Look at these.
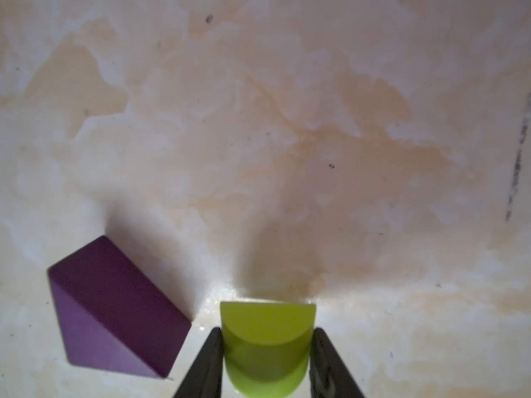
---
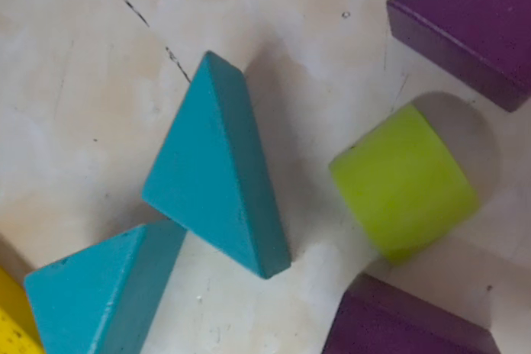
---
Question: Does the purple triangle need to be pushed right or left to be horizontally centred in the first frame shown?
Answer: Right.

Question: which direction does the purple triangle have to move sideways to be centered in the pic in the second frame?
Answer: Left.

